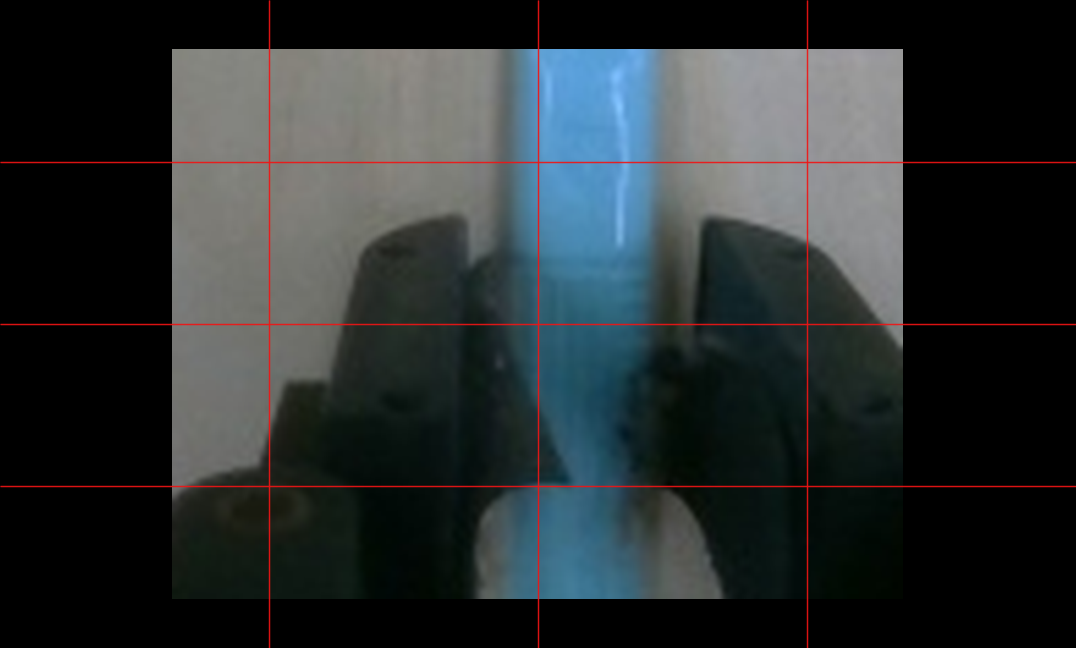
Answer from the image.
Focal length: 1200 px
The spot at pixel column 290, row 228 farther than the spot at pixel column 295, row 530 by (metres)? 0.045
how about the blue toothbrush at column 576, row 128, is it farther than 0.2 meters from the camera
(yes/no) No
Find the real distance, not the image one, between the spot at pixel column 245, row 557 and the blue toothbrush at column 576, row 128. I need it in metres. 0.058
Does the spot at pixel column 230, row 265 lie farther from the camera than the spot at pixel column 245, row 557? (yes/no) Yes
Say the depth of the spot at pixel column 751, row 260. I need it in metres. 0.087
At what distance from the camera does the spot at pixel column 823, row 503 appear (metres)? 0.073
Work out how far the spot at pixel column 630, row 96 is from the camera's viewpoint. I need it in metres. 0.109
